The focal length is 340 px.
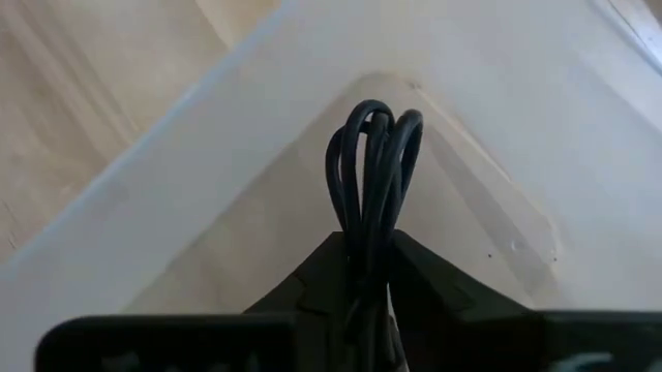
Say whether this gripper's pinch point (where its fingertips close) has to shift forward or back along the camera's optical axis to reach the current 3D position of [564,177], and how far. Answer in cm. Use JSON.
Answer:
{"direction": "forward", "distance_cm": 2.1}

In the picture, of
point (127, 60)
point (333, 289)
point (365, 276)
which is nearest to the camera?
point (333, 289)

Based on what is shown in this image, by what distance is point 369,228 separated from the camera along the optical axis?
0.099 meters

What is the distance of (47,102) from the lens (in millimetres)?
119

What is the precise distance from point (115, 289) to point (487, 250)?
137mm

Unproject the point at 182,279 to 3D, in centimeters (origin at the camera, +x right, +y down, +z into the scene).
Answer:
(-5.6, 3.4, 11.9)

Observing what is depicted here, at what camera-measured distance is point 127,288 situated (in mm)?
118

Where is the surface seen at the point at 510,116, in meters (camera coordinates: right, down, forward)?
(0.067, -0.027, 0.130)

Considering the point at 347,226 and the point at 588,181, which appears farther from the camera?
the point at 588,181

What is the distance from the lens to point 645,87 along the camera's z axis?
0.134 meters

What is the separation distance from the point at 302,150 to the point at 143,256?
6.9 centimetres

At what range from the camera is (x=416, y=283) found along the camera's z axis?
0.075 meters

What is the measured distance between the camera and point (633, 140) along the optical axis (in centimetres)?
13.2

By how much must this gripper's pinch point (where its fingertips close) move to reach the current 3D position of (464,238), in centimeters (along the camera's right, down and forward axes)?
(3.7, 0.1, 1.7)

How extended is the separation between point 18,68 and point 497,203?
183 millimetres

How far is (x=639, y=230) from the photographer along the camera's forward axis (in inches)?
5.15

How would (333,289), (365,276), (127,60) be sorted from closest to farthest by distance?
1. (333,289)
2. (365,276)
3. (127,60)

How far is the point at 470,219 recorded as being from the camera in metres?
0.127

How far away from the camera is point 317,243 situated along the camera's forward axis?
0.402ft

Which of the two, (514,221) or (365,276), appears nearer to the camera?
(365,276)

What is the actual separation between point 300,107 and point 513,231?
9.4cm

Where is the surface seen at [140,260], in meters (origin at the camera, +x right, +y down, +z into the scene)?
(-0.071, 0.027, 0.118)

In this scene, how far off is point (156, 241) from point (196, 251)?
0.047ft

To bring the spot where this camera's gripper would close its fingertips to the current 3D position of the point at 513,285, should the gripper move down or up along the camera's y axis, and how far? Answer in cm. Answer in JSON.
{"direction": "down", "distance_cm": 2.0}

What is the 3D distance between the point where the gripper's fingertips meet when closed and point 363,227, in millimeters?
11

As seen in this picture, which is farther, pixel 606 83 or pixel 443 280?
pixel 606 83
